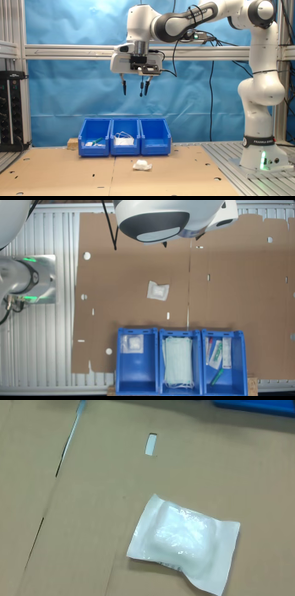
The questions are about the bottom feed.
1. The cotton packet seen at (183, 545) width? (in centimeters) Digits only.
5.2
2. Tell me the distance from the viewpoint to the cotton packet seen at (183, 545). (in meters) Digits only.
0.432
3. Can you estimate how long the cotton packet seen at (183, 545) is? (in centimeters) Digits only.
8.5
